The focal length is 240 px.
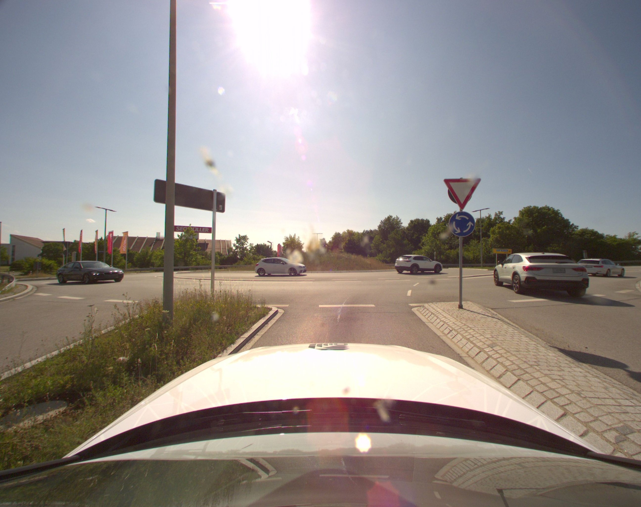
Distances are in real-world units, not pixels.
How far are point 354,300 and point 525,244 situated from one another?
51.0 m

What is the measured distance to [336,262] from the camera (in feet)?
92.3

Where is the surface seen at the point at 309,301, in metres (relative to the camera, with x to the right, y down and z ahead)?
(-0.49, 1.53, 7.48)

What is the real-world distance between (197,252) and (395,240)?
4443cm

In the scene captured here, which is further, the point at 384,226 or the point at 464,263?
the point at 384,226

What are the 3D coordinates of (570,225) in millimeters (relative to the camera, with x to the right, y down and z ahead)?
(51344, -5560, 50234)

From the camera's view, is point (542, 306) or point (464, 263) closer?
point (542, 306)

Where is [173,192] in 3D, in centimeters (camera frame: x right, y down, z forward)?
(-335, -130, 529)

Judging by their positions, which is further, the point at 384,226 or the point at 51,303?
the point at 384,226

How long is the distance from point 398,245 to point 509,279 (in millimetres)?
47907

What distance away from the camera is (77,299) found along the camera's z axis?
348 inches

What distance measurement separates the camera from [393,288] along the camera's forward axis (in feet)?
34.5

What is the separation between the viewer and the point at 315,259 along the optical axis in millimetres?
30319

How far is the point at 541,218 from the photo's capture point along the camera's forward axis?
52.4 metres

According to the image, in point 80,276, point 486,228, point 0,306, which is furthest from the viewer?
point 486,228

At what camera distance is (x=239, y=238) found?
65.7m

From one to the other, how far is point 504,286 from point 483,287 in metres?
1.53

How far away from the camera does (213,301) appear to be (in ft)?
18.6

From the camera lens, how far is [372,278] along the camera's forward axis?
14.9 meters

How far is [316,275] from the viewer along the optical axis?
1815 centimetres

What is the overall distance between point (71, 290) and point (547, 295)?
20.3 meters

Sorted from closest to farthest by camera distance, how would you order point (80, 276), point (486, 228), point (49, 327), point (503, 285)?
point (49, 327)
point (503, 285)
point (80, 276)
point (486, 228)

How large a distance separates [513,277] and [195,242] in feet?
173
